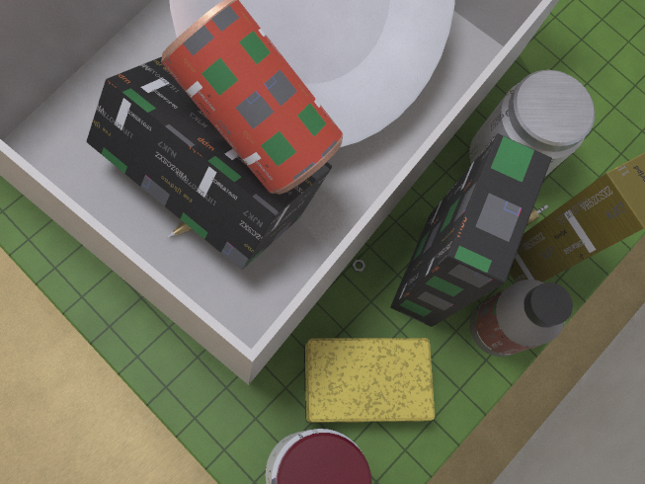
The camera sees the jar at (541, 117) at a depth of 536 millimeters.
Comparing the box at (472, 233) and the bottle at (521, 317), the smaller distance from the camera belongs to the box.
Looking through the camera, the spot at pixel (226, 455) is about 543 millimeters away.
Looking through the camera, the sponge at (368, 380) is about 535 millimeters away.
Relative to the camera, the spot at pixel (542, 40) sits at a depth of 681 millimeters.
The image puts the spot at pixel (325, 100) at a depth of 567 millimeters.
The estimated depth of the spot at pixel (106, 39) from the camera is 620 millimeters.
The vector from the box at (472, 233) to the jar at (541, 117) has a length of 155 millimeters.
